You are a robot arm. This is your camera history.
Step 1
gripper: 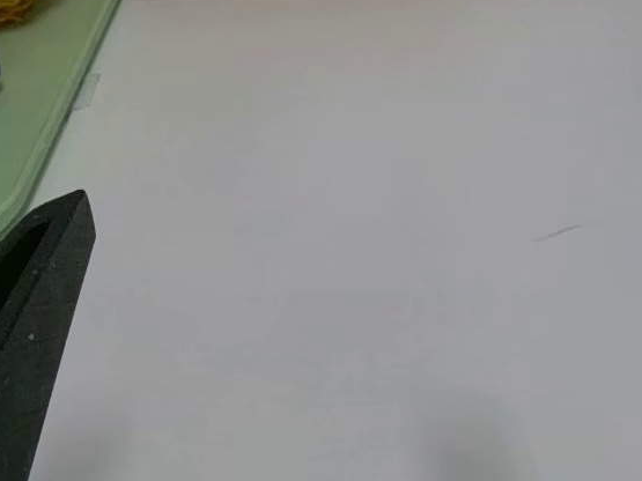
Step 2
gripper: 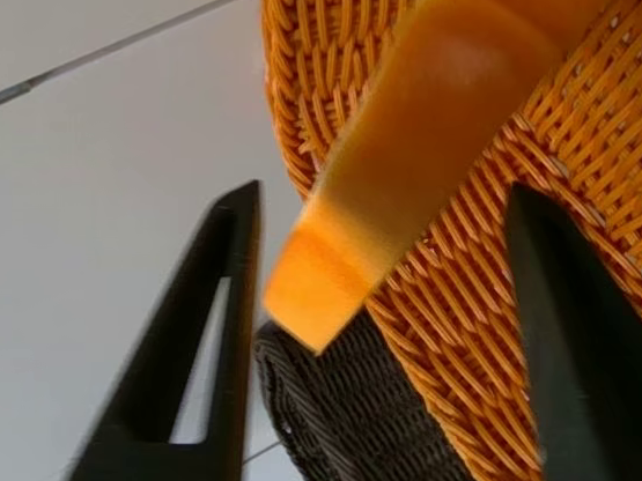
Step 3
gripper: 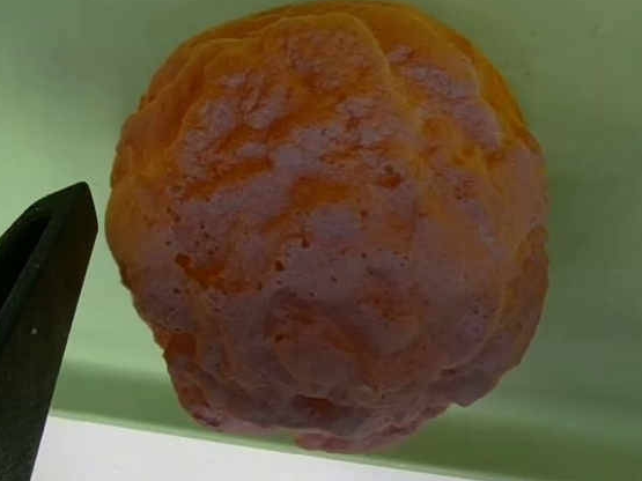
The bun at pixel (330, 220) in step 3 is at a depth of 8.9 cm.
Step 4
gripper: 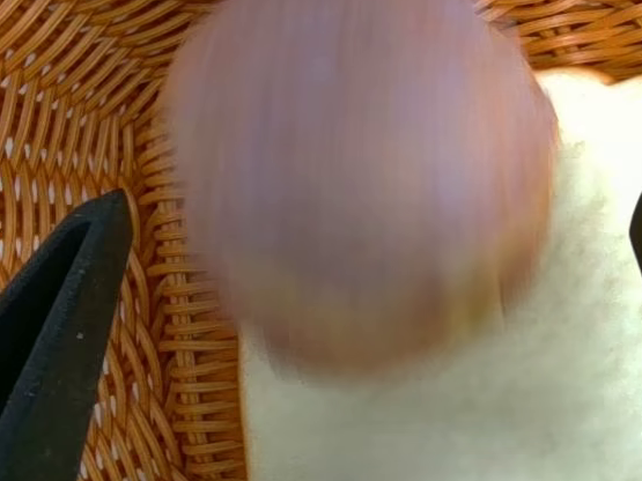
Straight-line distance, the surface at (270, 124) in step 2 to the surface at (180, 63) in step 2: 6.7 cm.
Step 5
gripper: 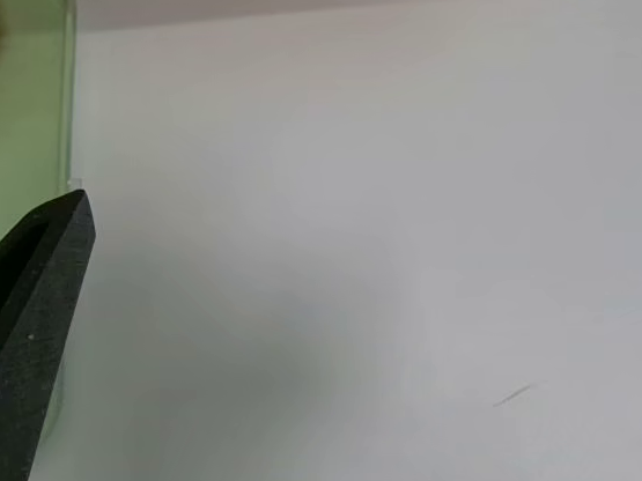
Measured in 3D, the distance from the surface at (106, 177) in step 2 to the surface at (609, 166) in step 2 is 17.2 cm.
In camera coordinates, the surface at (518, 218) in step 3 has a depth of 10.0 cm.
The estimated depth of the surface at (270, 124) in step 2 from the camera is 30.1 cm.
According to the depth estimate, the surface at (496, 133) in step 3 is 10.0 cm from the camera.
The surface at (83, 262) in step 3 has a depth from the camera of 11.6 cm.
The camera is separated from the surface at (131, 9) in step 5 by 40.1 cm.
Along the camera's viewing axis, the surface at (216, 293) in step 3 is 9.4 cm out.
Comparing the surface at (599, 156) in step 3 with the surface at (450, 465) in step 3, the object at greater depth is the surface at (450, 465) in step 3.
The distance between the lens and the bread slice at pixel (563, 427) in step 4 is 15.8 cm.
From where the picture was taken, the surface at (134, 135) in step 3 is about 10.1 cm away.
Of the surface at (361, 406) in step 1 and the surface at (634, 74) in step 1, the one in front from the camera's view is the surface at (361, 406) in step 1.
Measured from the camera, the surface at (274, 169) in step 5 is 36.7 cm away.
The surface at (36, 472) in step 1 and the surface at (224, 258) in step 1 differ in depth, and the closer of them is the surface at (36, 472) in step 1.
